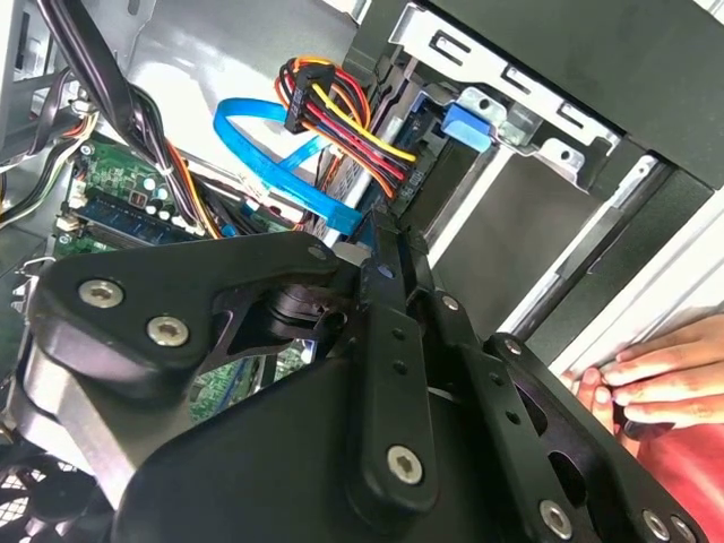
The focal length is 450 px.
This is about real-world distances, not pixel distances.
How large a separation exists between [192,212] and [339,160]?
95 millimetres

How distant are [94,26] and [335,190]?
116 mm

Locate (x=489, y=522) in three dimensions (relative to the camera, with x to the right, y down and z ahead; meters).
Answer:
(0.021, 0.040, 0.071)

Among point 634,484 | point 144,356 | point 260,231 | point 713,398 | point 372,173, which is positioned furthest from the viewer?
point 713,398

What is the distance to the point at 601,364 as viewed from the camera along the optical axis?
432mm

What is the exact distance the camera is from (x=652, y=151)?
14.5 cm

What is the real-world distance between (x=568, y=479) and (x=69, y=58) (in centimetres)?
21.0

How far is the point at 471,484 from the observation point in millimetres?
76

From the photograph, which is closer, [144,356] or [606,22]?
[144,356]

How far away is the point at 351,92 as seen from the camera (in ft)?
0.637

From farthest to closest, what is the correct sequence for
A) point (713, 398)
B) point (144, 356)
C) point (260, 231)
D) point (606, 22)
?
point (713, 398) → point (260, 231) → point (606, 22) → point (144, 356)

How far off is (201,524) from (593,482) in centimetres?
7.9

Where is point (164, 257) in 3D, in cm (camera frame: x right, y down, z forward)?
(-3.8, -0.2, 8.6)

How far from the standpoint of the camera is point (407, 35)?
0.423 feet

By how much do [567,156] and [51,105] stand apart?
0.761 ft

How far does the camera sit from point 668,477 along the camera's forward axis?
560 mm

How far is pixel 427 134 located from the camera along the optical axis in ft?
0.520

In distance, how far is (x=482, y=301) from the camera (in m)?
0.239

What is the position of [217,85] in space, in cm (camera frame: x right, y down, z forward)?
(-9.3, -11.9, 29.0)

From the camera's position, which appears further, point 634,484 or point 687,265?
point 687,265

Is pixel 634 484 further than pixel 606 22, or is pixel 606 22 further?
pixel 606 22

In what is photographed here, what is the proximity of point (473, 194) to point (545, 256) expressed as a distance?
0.149 feet

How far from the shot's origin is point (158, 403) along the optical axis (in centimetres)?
7.1
